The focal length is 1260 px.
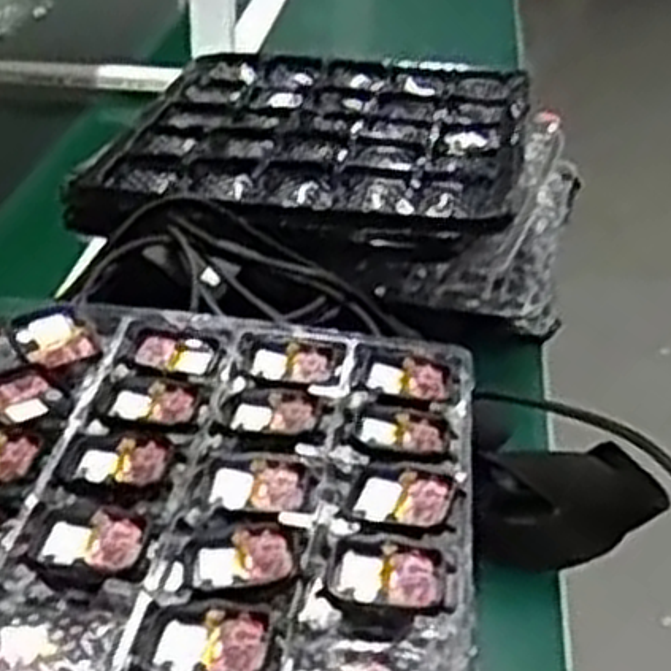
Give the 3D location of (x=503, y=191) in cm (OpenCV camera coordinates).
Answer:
(10.1, -8.6, 76.2)

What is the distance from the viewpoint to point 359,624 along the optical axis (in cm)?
44.1

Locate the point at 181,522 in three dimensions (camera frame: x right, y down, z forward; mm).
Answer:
(-60, 73, 488)

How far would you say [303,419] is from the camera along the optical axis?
1.798 feet

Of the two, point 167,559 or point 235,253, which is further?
point 235,253

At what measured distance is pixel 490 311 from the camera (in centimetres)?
77.5

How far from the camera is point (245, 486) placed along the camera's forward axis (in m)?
0.50

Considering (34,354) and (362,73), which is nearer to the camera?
(34,354)

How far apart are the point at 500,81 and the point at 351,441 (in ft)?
1.62

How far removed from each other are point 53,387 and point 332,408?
125 mm

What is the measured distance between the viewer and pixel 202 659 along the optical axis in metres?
0.41

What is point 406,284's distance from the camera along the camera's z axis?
0.79 meters

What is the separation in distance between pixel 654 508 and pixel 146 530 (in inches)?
10.84

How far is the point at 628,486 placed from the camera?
63.3cm

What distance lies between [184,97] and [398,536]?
0.54 metres

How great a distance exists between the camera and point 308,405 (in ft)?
1.84

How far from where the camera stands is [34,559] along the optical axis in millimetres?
456

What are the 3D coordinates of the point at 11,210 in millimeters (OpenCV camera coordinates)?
(-365, -141, 1417)

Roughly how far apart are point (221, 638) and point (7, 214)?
3.485 feet

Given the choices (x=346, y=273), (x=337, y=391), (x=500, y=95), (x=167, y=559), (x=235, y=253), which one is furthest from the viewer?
(x=500, y=95)

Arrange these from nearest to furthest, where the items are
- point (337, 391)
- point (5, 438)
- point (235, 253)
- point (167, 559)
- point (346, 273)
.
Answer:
point (167, 559) < point (5, 438) < point (337, 391) < point (235, 253) < point (346, 273)

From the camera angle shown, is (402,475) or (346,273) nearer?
(402,475)

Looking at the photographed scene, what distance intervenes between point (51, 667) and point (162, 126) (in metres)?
0.51
